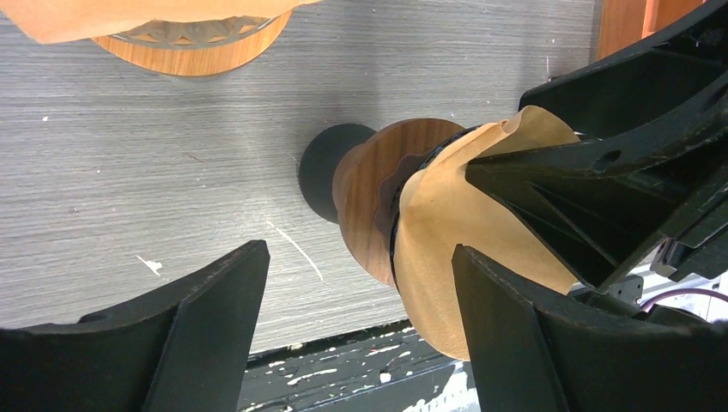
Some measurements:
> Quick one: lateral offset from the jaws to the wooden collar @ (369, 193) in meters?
0.006 m right.
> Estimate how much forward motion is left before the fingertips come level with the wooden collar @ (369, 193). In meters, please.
About 0.050 m.
